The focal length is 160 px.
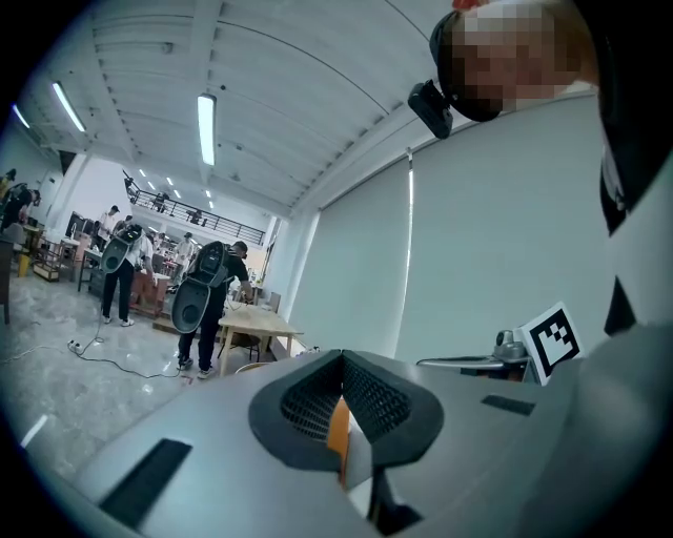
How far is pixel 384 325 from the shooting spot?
1.040m

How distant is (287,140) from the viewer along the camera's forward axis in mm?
1604

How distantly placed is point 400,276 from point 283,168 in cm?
232.6

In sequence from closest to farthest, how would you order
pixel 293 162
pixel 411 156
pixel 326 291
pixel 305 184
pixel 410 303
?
1. pixel 410 303
2. pixel 411 156
3. pixel 326 291
4. pixel 293 162
5. pixel 305 184

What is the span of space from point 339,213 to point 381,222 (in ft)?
2.689

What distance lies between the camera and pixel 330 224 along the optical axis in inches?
82.84

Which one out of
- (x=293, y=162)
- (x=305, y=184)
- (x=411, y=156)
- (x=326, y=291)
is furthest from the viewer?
(x=305, y=184)

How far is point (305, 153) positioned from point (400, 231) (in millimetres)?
1685

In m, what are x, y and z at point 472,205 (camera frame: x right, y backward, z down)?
(0.790, -0.737, -0.383)

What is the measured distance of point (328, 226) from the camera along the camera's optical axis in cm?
213.6

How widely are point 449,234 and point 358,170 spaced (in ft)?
4.388

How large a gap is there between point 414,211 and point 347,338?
114.5cm

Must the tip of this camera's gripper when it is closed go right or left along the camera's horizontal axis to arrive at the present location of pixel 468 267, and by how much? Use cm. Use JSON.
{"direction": "right", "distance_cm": 67.9}

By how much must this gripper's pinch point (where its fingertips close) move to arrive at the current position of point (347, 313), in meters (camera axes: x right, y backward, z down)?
(0.069, -1.251, 0.329)

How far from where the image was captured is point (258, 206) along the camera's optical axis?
293.3 cm

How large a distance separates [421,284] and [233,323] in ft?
4.823

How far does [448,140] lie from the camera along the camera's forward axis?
0.919 metres

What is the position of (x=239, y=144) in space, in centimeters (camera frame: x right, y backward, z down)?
(-138.7, -165.7, -175.8)

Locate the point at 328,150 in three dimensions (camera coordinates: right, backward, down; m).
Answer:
(-0.127, -1.721, -1.503)

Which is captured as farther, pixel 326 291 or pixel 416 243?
pixel 326 291

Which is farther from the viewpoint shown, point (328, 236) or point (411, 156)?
point (328, 236)

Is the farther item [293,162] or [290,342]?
[293,162]

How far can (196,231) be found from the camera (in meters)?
3.977

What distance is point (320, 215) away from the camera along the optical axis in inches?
98.54

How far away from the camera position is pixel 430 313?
2.671 feet

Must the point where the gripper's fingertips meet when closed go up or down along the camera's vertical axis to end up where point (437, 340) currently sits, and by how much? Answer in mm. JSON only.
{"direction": "down", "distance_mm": 330}

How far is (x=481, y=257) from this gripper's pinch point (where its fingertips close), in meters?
0.923
